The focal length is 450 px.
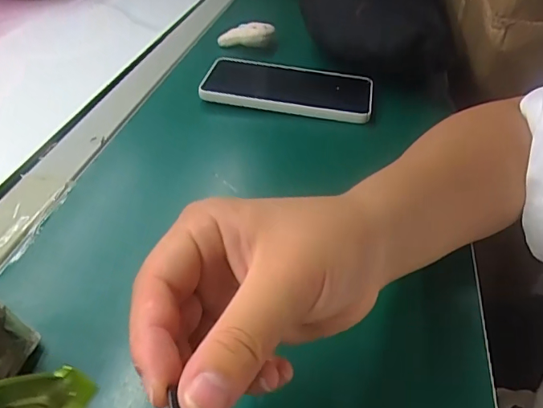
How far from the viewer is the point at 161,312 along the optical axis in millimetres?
147

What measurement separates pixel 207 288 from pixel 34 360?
14.1 cm

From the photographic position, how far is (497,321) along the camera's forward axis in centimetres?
50.1

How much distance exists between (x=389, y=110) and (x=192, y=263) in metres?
0.387

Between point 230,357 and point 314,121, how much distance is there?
1.059ft

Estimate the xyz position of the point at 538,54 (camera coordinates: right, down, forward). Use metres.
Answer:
(0.348, -0.195, 0.586)

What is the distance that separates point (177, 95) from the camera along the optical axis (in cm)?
44.0

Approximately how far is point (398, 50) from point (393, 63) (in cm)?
1.7

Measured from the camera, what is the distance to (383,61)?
0.436m

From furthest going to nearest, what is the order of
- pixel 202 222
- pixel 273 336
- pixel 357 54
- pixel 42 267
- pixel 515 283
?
pixel 515 283, pixel 357 54, pixel 42 267, pixel 202 222, pixel 273 336

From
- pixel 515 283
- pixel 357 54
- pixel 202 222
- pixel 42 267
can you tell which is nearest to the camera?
pixel 202 222

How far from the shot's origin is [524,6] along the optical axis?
57.6 centimetres

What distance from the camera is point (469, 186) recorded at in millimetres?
256

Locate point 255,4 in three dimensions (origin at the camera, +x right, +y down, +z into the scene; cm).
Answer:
(-2.6, -31.8, 71.6)

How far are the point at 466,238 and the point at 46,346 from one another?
25.6 cm

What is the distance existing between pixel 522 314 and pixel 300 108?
13.18 inches

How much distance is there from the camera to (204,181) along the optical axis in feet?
1.649

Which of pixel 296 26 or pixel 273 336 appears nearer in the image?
pixel 273 336

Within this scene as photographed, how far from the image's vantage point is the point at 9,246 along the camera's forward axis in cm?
30.5

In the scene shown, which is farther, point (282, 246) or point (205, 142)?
point (205, 142)

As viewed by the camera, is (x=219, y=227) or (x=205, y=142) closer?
(x=219, y=227)

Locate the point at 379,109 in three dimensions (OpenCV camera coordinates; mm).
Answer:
(117, -102, 488)

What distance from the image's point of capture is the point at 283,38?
577 mm
